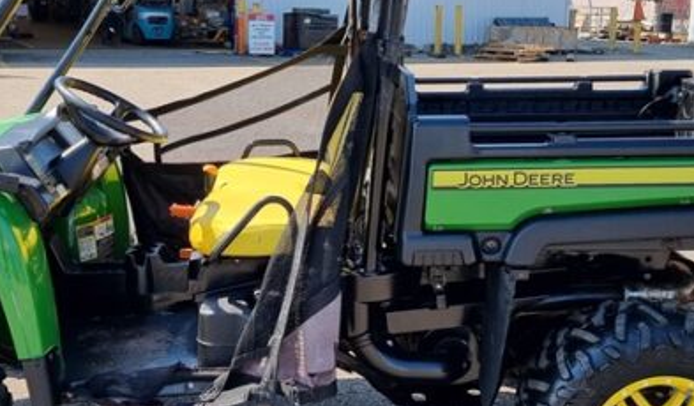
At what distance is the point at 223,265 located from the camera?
333 cm

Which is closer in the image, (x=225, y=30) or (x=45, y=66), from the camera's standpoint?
(x=45, y=66)

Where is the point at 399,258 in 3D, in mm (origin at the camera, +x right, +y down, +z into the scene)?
(164, 173, 3027)

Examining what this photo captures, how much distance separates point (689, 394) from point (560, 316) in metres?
0.50

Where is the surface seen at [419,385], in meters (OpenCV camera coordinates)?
(0.24, 0.61, 3.28)

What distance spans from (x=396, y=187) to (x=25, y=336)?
123 centimetres

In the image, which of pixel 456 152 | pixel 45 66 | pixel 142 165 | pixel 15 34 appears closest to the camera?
pixel 456 152

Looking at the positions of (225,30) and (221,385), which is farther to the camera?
(225,30)

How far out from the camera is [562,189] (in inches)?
118

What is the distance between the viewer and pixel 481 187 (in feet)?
9.74

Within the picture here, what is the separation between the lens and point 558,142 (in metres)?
3.02

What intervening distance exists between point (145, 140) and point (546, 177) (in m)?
1.42

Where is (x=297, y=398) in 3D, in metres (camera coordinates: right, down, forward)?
(-0.16, 0.61, 3.06)

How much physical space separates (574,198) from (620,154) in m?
0.19

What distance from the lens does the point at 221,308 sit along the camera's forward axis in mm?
3158

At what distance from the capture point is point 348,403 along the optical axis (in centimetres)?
414

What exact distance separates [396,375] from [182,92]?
12.2 metres

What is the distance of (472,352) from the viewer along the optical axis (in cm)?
331

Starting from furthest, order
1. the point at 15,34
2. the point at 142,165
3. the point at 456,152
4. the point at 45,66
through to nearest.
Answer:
the point at 15,34, the point at 45,66, the point at 142,165, the point at 456,152

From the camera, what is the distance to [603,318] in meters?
3.08

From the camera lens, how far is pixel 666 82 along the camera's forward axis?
450 cm

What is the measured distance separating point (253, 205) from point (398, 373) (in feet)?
2.46

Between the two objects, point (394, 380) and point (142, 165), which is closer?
point (394, 380)
